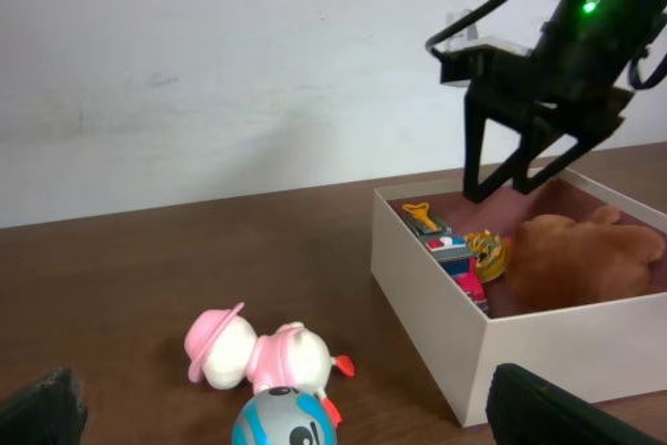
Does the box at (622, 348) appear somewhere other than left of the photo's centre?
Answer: Yes
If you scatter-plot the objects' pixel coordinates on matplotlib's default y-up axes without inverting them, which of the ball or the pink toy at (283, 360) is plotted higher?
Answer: The ball
